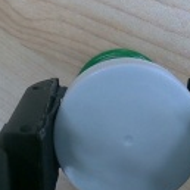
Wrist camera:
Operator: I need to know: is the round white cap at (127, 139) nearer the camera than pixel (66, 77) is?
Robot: yep
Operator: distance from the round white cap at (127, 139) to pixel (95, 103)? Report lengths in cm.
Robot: about 1.3 cm
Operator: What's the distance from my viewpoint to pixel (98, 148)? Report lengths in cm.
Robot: about 8.7 cm
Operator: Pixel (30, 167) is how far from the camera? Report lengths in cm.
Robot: about 7.5 cm
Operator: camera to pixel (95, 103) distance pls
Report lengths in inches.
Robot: about 3.3 in
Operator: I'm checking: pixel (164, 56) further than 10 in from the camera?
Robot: nope
